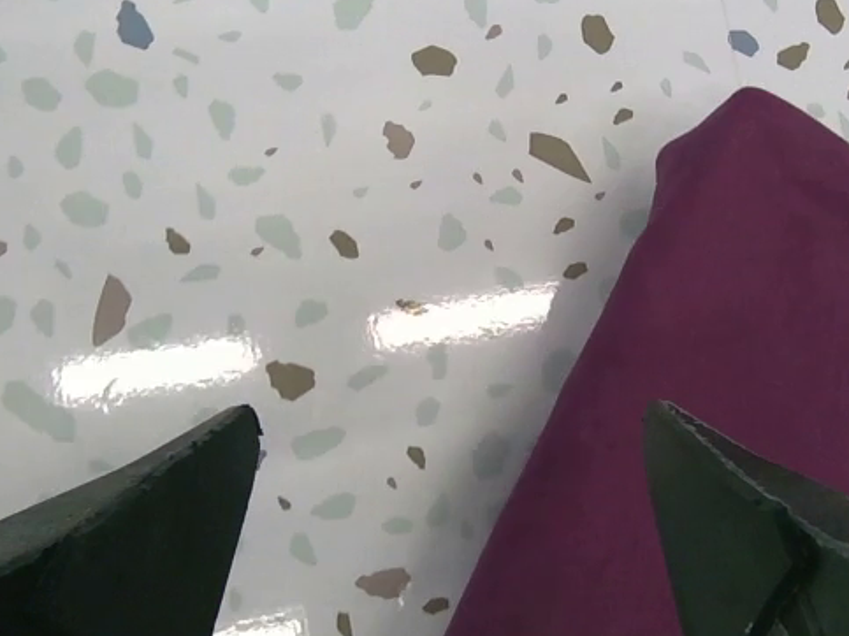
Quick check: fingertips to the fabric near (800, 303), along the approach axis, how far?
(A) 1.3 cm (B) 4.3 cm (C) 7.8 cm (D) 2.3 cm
C
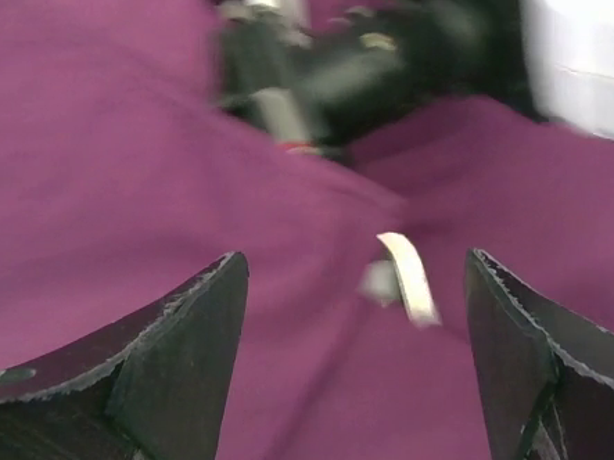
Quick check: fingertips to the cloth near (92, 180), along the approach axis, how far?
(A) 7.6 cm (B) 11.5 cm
B
